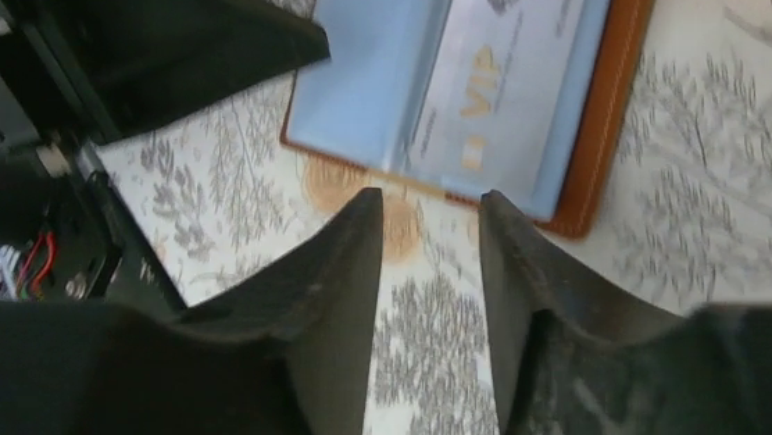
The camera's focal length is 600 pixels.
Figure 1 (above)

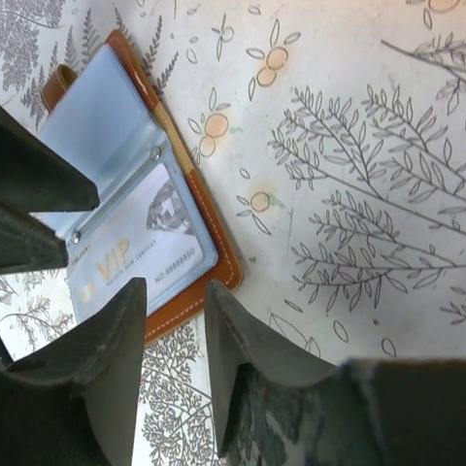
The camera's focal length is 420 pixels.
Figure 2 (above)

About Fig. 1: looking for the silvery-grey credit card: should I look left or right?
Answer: right
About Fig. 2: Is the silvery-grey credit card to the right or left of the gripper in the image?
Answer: left
